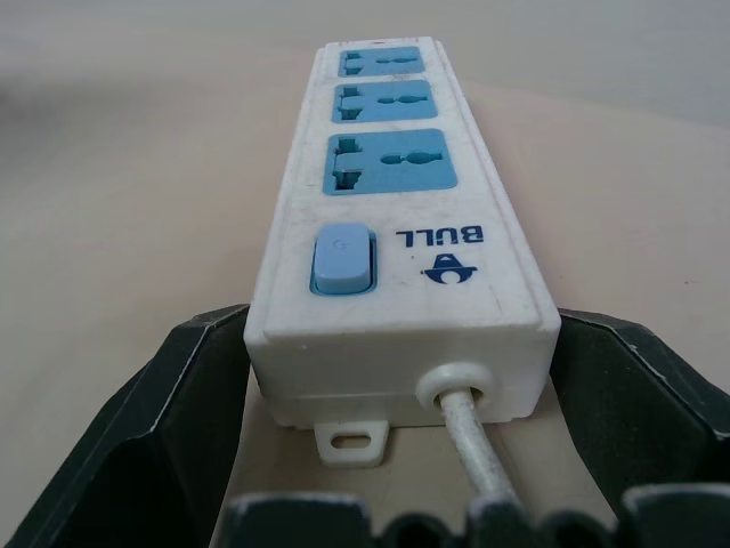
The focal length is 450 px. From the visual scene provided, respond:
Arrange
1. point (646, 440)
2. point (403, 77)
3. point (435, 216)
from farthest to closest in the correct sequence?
point (403, 77), point (435, 216), point (646, 440)

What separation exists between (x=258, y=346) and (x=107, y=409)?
0.024 m

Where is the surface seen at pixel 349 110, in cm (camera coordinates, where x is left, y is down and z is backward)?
(0.3, -5.0, -13.7)

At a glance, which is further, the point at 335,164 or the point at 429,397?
the point at 335,164

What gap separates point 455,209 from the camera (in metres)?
0.097

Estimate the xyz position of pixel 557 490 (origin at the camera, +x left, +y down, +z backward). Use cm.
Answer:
(-3.9, 4.3, -8.9)

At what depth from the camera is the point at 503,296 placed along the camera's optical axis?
0.078 m

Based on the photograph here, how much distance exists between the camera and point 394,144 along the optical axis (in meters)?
0.119

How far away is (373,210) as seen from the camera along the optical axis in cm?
9.8

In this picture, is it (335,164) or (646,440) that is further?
(335,164)

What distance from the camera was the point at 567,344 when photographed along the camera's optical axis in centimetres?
8.4

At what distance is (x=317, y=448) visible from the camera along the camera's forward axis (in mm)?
91

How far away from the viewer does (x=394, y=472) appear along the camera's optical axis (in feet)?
0.302

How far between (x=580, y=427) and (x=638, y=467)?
0.048 ft

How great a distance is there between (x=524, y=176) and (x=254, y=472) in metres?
0.131

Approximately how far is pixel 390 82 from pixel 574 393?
0.371 feet

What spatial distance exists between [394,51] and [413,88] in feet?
0.121

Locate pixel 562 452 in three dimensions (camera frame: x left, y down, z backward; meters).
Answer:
(-0.043, 0.037, -0.093)

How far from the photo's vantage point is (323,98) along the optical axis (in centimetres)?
14.5

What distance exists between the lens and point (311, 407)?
0.289 feet

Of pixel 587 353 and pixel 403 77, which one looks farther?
pixel 403 77

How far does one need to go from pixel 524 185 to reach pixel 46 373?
0.154m

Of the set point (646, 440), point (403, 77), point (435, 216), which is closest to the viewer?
point (646, 440)
